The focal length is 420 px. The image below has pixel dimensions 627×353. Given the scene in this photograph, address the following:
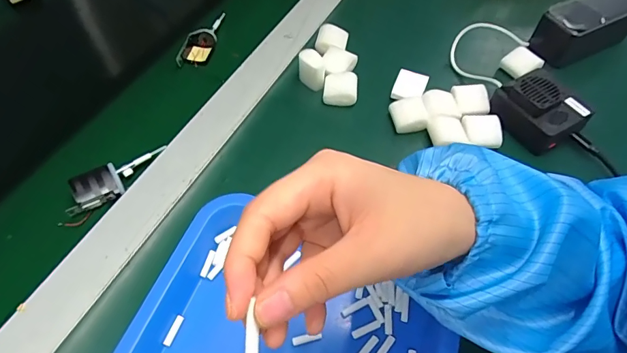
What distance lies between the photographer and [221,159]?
1.387ft

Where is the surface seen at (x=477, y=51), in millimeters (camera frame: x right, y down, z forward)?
(208, -159, 532)

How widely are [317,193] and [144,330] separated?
8.47 inches

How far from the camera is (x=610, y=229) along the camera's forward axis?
0.849 feet

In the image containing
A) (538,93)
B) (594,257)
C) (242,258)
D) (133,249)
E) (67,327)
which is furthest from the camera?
(538,93)

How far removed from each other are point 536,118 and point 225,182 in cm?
31.6

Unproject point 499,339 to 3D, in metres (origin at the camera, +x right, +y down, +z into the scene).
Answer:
(0.112, 0.098, 0.253)

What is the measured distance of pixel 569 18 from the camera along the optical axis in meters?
0.490

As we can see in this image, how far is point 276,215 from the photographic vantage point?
171 mm

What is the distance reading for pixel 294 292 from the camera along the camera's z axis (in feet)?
0.536

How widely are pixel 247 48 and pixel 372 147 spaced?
21.9 cm

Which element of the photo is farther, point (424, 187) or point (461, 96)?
point (461, 96)

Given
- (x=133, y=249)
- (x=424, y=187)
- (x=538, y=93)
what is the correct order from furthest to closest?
(x=538, y=93), (x=133, y=249), (x=424, y=187)

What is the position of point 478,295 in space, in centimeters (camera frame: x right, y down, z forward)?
(8.2, 5.9, 20.8)

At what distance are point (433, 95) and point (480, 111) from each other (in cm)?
5.3

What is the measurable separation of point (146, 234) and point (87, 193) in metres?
0.070

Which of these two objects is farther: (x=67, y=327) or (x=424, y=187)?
(x=67, y=327)

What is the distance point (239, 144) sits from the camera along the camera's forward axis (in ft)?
1.432

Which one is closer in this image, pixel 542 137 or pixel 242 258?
pixel 242 258

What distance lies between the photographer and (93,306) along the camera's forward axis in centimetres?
33.3

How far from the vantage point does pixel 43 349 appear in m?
0.315

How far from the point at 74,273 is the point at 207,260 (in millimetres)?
114

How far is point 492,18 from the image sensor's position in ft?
2.029
